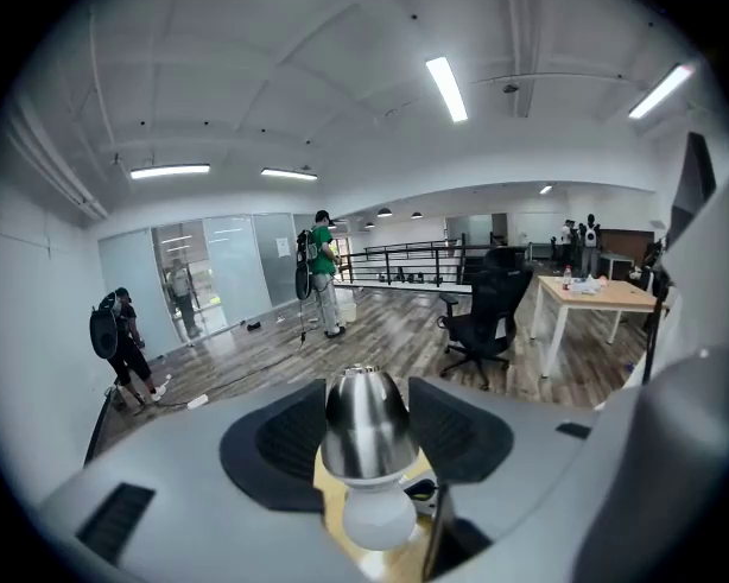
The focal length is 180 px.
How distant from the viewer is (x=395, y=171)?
141.73 inches

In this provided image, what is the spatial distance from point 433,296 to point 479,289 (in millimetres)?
2732

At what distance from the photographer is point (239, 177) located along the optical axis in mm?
3314

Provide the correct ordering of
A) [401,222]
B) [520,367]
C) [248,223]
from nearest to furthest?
[520,367] < [248,223] < [401,222]

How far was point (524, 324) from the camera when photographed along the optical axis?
6.742 ft

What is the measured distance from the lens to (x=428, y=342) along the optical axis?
2159 mm

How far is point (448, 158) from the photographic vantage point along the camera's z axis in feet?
9.551

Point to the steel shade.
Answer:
(363, 425)

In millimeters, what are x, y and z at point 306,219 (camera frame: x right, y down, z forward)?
(-1687, -2120, 4898)

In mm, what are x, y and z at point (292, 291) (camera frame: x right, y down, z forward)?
(-1951, 2, 4683)

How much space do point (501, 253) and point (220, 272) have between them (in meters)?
4.618

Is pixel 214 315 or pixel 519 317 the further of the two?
pixel 214 315

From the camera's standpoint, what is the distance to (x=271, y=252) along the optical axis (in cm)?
417.0

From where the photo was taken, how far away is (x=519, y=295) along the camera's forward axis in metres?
1.060

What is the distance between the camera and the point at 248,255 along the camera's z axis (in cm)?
375.0

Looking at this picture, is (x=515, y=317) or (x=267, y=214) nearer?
(x=515, y=317)

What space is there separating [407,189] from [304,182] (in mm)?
3101

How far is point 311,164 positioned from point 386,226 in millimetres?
3773
